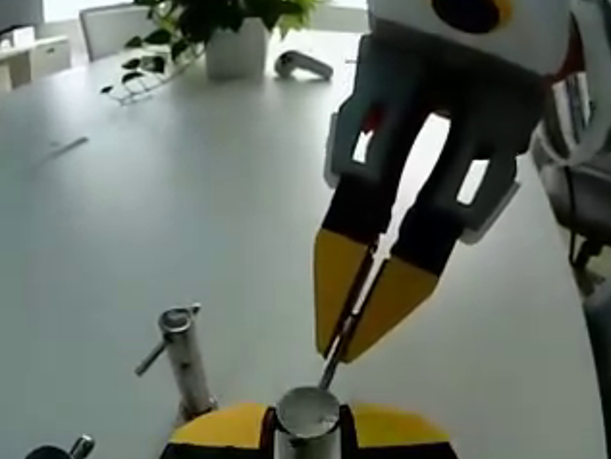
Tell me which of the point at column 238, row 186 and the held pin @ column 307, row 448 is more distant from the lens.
the point at column 238, row 186
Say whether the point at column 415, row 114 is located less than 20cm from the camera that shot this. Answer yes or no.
yes
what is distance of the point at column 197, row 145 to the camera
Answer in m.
0.466m
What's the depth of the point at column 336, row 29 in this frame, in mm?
2274mm
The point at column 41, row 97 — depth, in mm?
732mm
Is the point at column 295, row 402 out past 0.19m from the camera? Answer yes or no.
no
